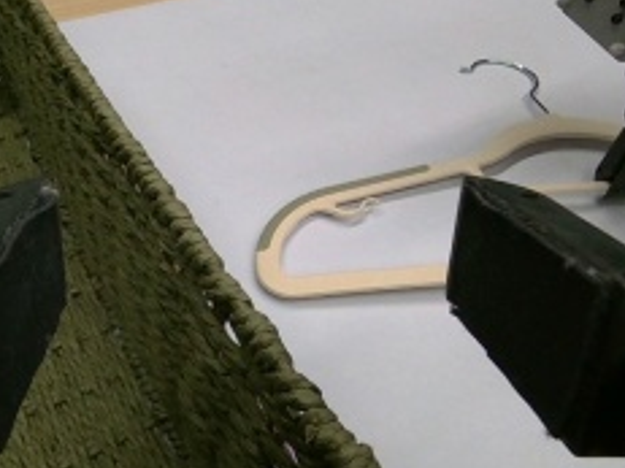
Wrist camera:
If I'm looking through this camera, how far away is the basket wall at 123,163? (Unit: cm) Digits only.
16.3
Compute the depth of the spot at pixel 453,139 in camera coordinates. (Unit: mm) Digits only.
389
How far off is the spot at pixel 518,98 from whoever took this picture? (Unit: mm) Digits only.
433
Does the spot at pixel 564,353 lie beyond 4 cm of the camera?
Yes.
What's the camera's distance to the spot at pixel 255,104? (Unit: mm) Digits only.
386
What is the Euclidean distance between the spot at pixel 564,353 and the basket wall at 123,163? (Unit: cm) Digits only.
12.3
